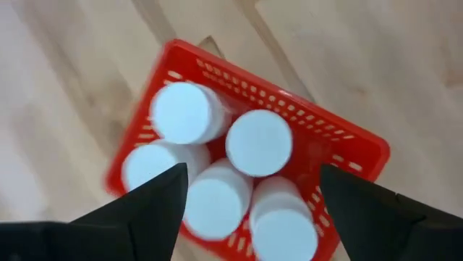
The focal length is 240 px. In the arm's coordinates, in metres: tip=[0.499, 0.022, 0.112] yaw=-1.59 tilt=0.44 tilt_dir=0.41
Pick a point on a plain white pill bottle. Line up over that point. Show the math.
Plain white pill bottle: pixel (221, 188)
Spot straight below the gripper: (259, 169)
Error right in the picture ≈ -0.022 m
Error up in the picture ≈ -0.011 m
Picture right, in the arm's axes = (cos(yaw), sin(yaw)) = (cos(-1.59), sin(-1.59)) = (-0.019, -1.000)
Picture up, in the arm's axes = (-sin(yaw), cos(yaw)) = (1.000, -0.019)
Move = error right * picture right + error up * picture up = -0.022 * (-0.019, -1.000) + (-0.011) * (1.000, -0.019) = (-0.011, 0.022) m
New position = tip + move = (0.499, 0.022) + (-0.011, 0.022) = (0.488, 0.044) m
Distance to move = sqrt((-0.011)^2 + 0.022^2) = 0.025 m
Lined up to begin with (within 0.02 m)? 0.025 >= 0.02, so no
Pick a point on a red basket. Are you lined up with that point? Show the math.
Red basket: pixel (331, 141)
Spot straight below the gripper: (259, 169)
Error right in the picture ≈ 0.051 m
Error up in the picture ≈ 0.015 m
Picture right, in the arm's axes = (cos(yaw), sin(yaw)) = (cos(-1.59), sin(-1.59)) = (-0.019, -1.000)
Picture up, in the arm's axes = (-sin(yaw), cos(yaw)) = (1.000, -0.019)
Move = error right * picture right + error up * picture up = 0.051 * (-0.019, -1.000) + 0.015 * (1.000, -0.019) = (0.014, -0.051) m
New position = tip + move = (0.499, 0.022) + (0.014, -0.051) = (0.513, -0.029) m
Distance to move = sqrt(0.014^2 + (-0.051)^2) = 0.053 m
Lined up (within 0.02 m)? 0.053 >= 0.02, so no
